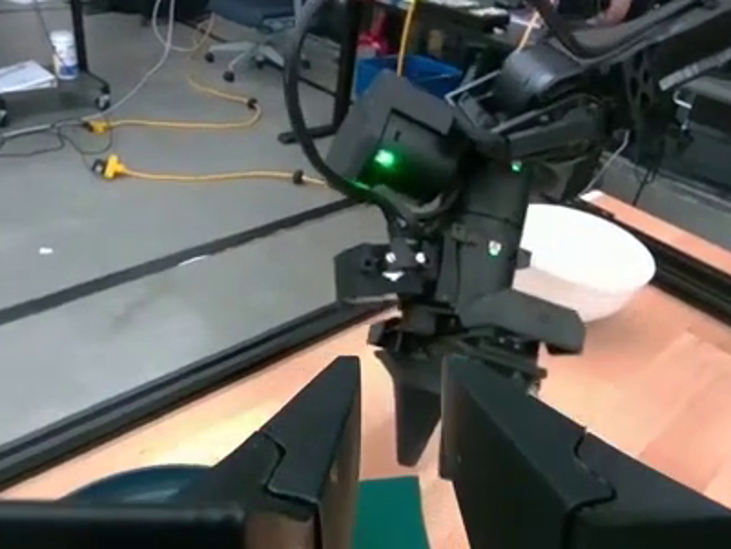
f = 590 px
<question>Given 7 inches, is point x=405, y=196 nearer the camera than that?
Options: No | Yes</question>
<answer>No</answer>
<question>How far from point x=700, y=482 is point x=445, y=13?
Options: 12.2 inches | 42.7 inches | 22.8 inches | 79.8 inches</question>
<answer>79.8 inches</answer>
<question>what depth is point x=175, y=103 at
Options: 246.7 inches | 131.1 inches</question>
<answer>131.1 inches</answer>
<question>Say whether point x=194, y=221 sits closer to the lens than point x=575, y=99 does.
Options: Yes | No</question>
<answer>No</answer>
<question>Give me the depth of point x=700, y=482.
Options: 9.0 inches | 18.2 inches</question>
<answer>18.2 inches</answer>
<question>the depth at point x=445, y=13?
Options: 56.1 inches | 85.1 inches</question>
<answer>85.1 inches</answer>
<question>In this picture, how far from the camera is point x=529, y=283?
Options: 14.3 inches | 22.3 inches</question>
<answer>22.3 inches</answer>
